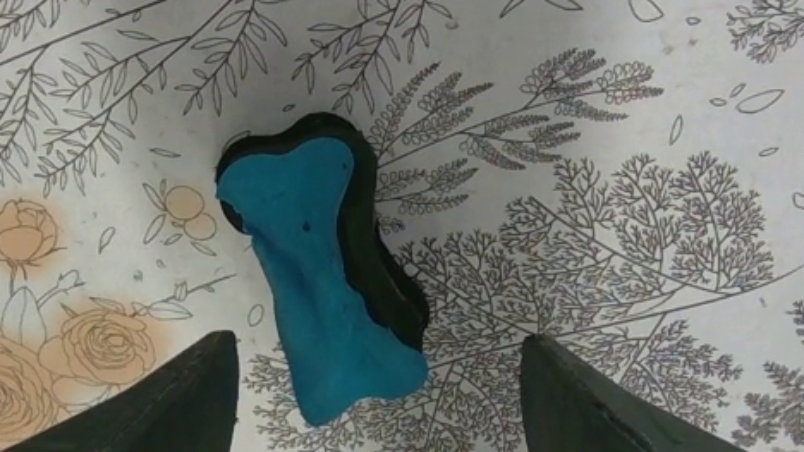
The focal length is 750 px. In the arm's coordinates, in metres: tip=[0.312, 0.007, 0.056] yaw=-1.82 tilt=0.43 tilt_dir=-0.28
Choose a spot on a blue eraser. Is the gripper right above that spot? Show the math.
Blue eraser: pixel (351, 305)
Spot straight below the gripper: (377, 260)
Offset right in the picture: about -0.007 m
Offset up in the picture: about -0.007 m
Picture right, in the arm's axes = (cos(yaw), sin(yaw)) = (cos(-1.82), sin(-1.82)) = (-0.247, -0.969)
Picture up, in the arm's axes = (-sin(yaw), cos(yaw)) = (0.969, -0.247)
Move = offset right * picture right + offset up * picture up = -0.007 * (-0.247, -0.969) + (-0.007) * (0.969, -0.247) = (-0.005, 0.009) m
Target = tip + move = (0.312, 0.007) + (-0.005, 0.009) = (0.307, 0.016) m
Distance to move = sqrt((-0.005)^2 + 0.009^2) = 0.010 m
Lined up (within 0.02 m)? 0.010 < 0.02, so yes
